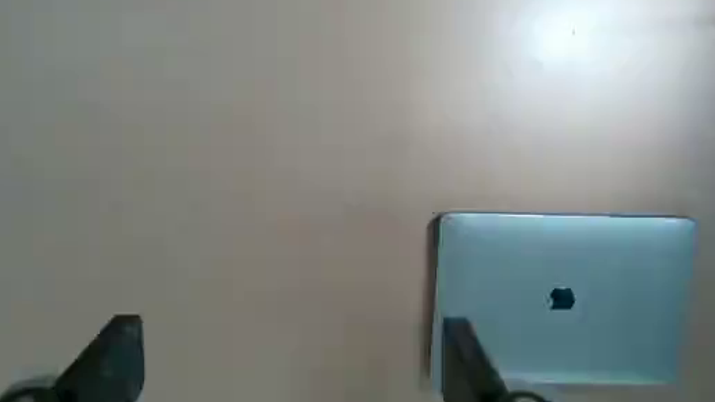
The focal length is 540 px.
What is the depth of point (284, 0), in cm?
59.0
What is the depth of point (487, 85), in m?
0.606
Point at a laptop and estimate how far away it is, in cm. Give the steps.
Location: (572, 298)
Opposite edges: (435, 301), (686, 306)
Apparent size = sqrt((686 - 435)^2 + (306 - 301)^2) = 251 px
Real size ≈ 30.2 cm
Distance = focal length * real size / apparent size = 540 * 30.2 / 251 = 65.0 cm
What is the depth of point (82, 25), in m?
0.591
